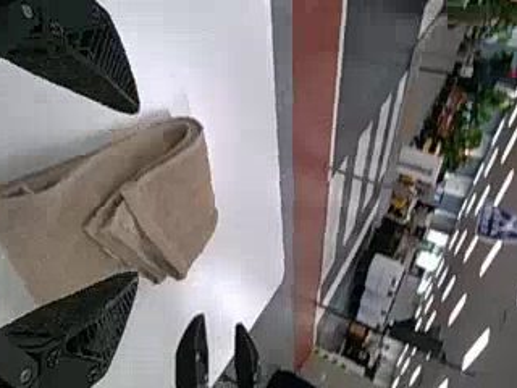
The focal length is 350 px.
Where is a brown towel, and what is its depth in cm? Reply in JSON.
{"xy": [112, 214], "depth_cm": 37.0}
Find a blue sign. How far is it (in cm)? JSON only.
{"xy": [500, 223], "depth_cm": 304.2}
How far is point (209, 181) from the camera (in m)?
0.471
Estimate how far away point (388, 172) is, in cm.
735.7
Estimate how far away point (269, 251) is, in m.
0.865
